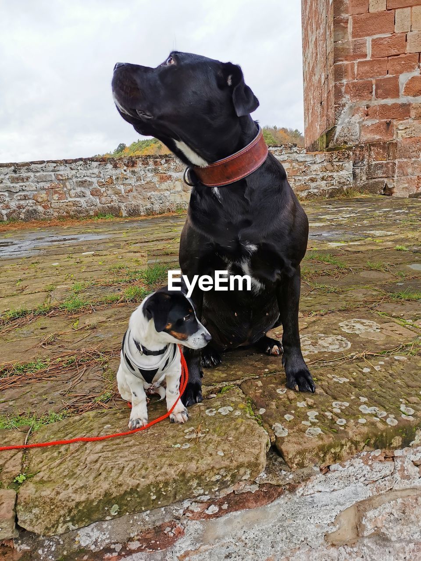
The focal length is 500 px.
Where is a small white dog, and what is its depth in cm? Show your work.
Position in the image: (157, 353)
Edges: (137, 428), (174, 291)
Span in pixels = sqrt((174 - 137)^2 + (428 - 291)^2) = 142 px
Physical span ≈ 28.0 cm
Distance from the camera = focal length * physical span / span in pixels = 500 * 28.0 / 142 = 98.6 cm
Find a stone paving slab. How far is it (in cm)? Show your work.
Position in the image: (138, 464)
Edges: (18, 495), (266, 432)
Span in pixels = sqrt((266 - 18)^2 + (495 - 432)^2) = 256 px
Physical span ≈ 44.5 cm
Distance from the camera = focal length * physical span / span in pixels = 500 * 44.5 / 256 = 86.9 cm
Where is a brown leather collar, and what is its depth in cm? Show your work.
Position in the image: (233, 165)
Edges: (187, 184), (267, 148)
Span in pixels = sqrt((267 - 187)^2 + (184 - 148)^2) = 88 px
Physical span ≈ 18.9 cm
Distance from the camera = focal length * physical span / span in pixels = 500 * 18.9 / 88 = 107.4 cm
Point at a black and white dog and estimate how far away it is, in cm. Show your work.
Position in the image: (224, 211)
Edges: (174, 51), (292, 388)
Span in pixels = sqrt((292 - 174)^2 + (388 - 51)^2) = 357 px
Physical span ≈ 77.9 cm
Distance from the camera = focal length * physical span / span in pixels = 500 * 77.9 / 357 = 109.1 cm
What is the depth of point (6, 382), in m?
1.174
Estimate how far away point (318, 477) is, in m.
0.932
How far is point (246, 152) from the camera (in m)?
1.078
